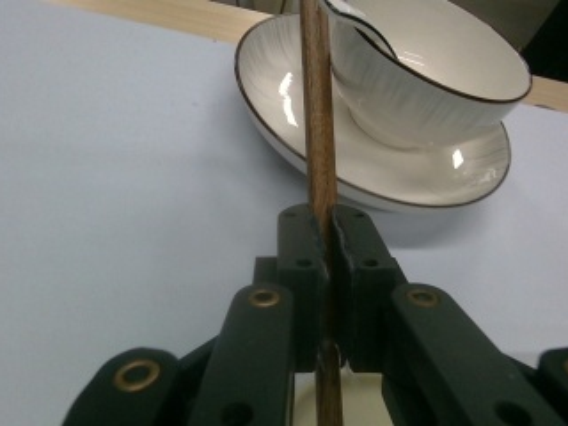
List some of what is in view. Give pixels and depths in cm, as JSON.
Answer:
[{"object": "white plate", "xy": [405, 173], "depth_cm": 24.0}, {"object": "brown chopstick", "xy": [316, 116], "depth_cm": 14.0}]

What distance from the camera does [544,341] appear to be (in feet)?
0.657

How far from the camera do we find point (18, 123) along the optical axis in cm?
19.4

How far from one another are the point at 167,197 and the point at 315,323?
0.435ft

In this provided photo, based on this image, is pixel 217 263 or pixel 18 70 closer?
pixel 217 263

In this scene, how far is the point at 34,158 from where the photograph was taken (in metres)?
0.184

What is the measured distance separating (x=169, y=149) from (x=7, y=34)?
0.127 metres

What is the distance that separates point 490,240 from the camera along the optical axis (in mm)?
234

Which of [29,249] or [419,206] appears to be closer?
[29,249]

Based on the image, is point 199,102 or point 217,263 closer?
point 217,263

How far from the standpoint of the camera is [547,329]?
0.674 feet

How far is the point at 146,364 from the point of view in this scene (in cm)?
5.9

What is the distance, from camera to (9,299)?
145 mm

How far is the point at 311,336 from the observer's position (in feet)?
0.261

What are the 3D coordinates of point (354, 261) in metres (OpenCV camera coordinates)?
(0.015, 0.010, 0.081)

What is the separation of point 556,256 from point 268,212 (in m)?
0.186

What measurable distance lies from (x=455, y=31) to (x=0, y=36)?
28.1 cm

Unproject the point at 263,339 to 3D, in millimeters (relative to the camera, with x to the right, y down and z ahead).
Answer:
(-3, 20, 61)
